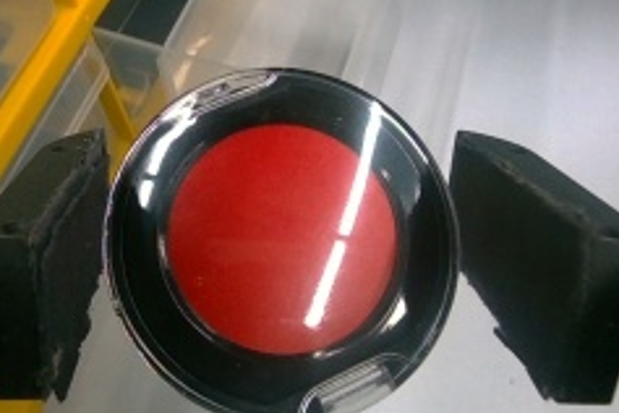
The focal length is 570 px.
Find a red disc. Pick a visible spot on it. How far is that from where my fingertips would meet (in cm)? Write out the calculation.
Where the fingertips would meet: at (278, 171), depth ≈ 11.4 cm
Red disc: at (280, 218), depth ≈ 8.5 cm
Forward = object depth - fingertip depth = 8.5 - 11.4 = -2.9 cm
Right of the fingertips ≈ -0.2 cm
Down from the fingertips ≈ 0.5 cm
Distance = √(forward² + right² + down²) = √((-2.9)² + (-0.2)² + 0.5²) = 2.9 cm
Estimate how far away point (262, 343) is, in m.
0.080
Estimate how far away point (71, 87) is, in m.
0.207
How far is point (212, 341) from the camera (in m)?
0.080
